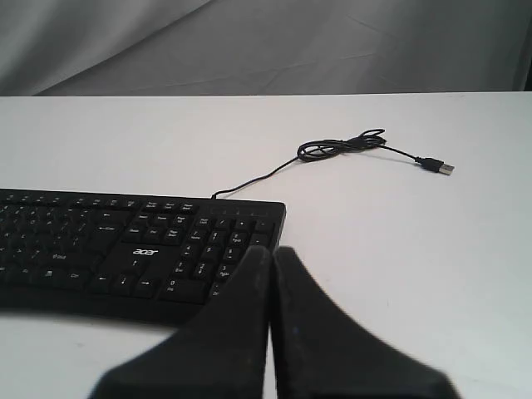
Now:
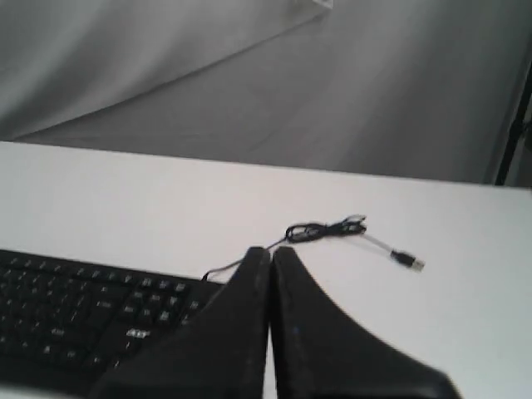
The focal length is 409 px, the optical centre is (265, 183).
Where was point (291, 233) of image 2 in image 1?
[303, 152]
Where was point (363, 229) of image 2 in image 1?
[382, 142]
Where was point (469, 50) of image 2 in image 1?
out of view
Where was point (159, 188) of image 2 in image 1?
[159, 124]
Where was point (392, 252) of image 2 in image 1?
[416, 160]
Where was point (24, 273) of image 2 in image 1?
[21, 207]
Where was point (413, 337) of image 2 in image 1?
[446, 236]
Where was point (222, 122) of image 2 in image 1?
[223, 68]
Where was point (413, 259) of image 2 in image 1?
[440, 165]
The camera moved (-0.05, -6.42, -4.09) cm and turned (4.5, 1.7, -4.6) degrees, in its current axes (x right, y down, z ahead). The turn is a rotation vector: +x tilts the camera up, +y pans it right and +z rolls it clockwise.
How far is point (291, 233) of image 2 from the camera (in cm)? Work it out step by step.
Same point in image 1: (303, 152)
Lens distortion: small
Corrected for the turn = (303, 152) rotated by (-4.5, -1.7, 4.6) degrees = (292, 187)
Shift in y = 187 − 233 = -46 px
Pixels from centre = 187 − 183 = 4 px
Depth = (focal length × move down − pixels from centre × move ahead) ÷ shift = (409 × (-6.42) − 4 × (-4.09)) ÷ (-46) = (-2625.78 − (-16.36)) ÷ (-46) = -2609.42 ÷ (-46) = 56.7 cm
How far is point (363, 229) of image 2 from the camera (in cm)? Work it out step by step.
Same point in image 1: (382, 142)
Lens distortion: small
Corrected for the turn = (382, 142) rotated by (-4.5, -1.7, 4.6) degrees = (370, 183)
Shift in y = 183 − 229 = -46 px
Pixels from centre = 183 − 183 = 0 px
Depth = (focal length × move down − pixels from centre × move ahead) ÷ shift = (409 × (-6.42) − 0 × (-4.09)) ÷ (-46) = (-2625.78 − 0) ÷ (-46) = -2625.78 ÷ (-46) = 57.1 cm
